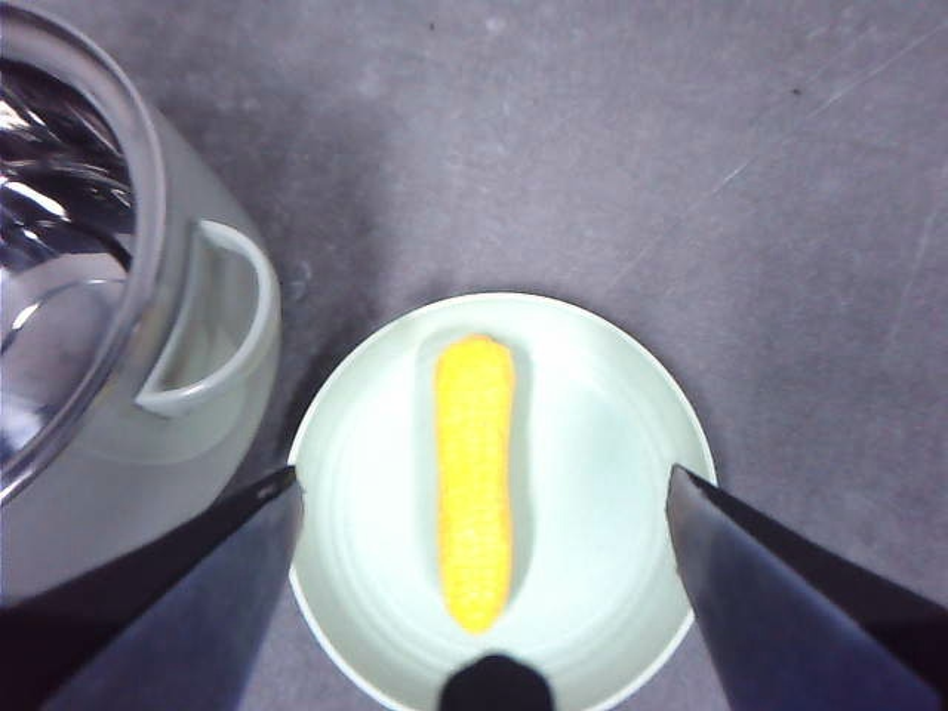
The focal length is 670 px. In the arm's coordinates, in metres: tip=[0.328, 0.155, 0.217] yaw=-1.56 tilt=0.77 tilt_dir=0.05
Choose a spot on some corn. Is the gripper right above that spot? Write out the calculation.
Corn: at (476, 366)
Going straight down, the gripper lands at: (492, 564)
Error right in the picture ≈ -0.008 m
Error up in the picture ≈ 0.087 m
Picture right, in the arm's axes = (cos(yaw), sin(yaw)) = (cos(-1.56), sin(-1.56)) = (0.011, -1.000)
Picture up, in the arm's axes = (-sin(yaw), cos(yaw)) = (1.000, 0.011)
Move = error right · picture right + error up · picture up = -0.008 · (0.011, -1.000) + 0.087 · (1.000, 0.011) = (0.087, 0.009) m
Goal = tip + move = (0.328, 0.155) + (0.087, 0.009) = (0.415, 0.164) m
Length of the move = √(0.087² + 0.009²) = 0.087 m
Lined up (within 0.02 m)? 0.087 ≥ 0.02, so no
